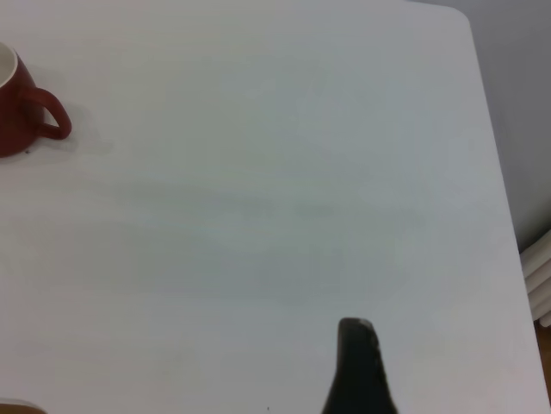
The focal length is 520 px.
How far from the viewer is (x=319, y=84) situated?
63.1 cm

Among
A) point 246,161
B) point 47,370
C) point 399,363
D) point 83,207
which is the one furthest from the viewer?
point 246,161

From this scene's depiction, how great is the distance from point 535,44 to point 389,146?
344mm

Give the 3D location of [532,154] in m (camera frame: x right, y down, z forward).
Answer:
(0.478, -0.104, 0.967)

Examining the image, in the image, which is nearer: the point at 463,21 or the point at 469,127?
the point at 469,127

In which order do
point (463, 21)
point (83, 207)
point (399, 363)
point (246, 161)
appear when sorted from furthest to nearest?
point (463, 21) > point (246, 161) > point (83, 207) > point (399, 363)

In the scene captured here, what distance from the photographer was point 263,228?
0.526 metres

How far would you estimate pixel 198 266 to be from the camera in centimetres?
49.7

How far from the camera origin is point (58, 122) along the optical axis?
51.3 cm

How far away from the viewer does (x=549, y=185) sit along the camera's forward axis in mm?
1047

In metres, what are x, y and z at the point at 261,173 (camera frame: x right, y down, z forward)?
(-0.010, -0.040, 0.558)

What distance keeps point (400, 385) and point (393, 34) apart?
0.449 metres

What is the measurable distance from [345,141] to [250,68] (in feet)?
0.489

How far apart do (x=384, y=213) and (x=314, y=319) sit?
141mm

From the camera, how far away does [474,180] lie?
581mm

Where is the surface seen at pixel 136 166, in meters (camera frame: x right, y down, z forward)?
(-0.140, -0.046, 0.546)

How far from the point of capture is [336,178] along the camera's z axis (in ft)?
1.853

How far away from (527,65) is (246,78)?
1.487 feet

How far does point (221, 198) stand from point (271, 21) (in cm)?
27.6

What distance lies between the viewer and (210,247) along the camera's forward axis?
509mm

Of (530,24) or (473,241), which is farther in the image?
(530,24)

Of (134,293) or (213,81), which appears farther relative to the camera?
(213,81)

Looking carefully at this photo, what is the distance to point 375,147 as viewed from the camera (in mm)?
592
